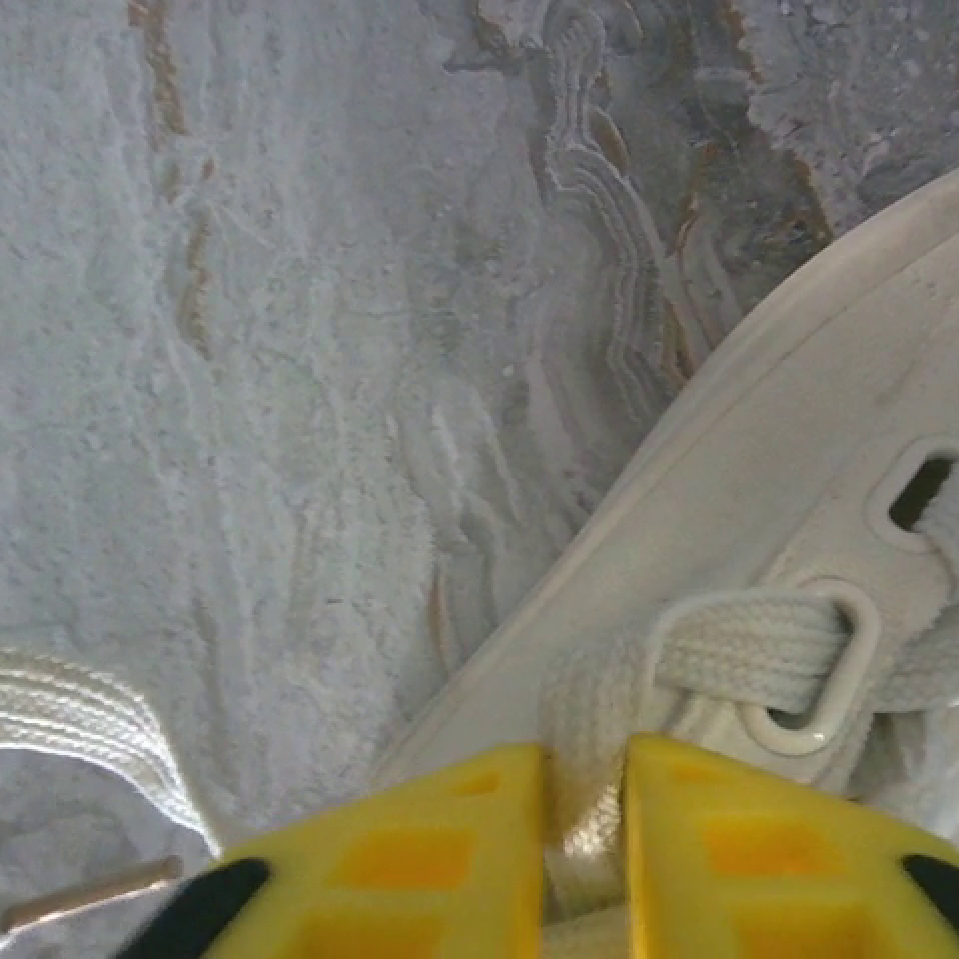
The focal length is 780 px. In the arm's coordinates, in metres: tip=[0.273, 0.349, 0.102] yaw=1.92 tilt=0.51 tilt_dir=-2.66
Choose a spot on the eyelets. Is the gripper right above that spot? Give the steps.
Eyelets: at (840, 670)
Spot straight below the gripper: (586, 775)
Gap right in the image ≈ 0.031 m
Gap up in the image ≈ 0.012 m
Image right, in the arm's axes = (cos(yaw), sin(yaw)) = (cos(1.92), sin(1.92)) = (-0.342, 0.940)
Image up, in the arm's axes = (-sin(yaw), cos(yaw)) = (-0.940, -0.342)
Move = gap right × image right + gap up × image up = 0.031 × (-0.342, 0.940) + 0.012 × (-0.940, -0.342) = (-0.022, 0.025) m
Goal = tip + move = (0.273, 0.349) + (-0.022, 0.025) = (0.251, 0.374) m
Length of the move = √((-0.022)² + 0.025²) = 0.033 m
Lined up (within 0.02 m)? 0.033 ≥ 0.02, so no
